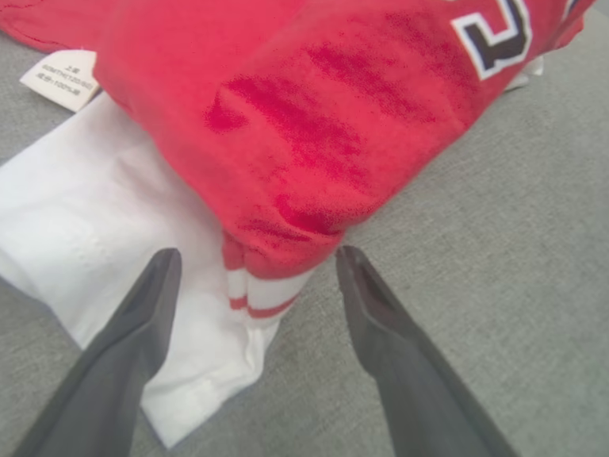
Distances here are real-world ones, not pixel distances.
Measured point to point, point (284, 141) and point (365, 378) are 73 millimetres apart.
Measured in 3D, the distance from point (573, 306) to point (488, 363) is 52 millimetres.
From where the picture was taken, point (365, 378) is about 118 millimetres away.
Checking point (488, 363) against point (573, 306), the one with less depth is point (488, 363).
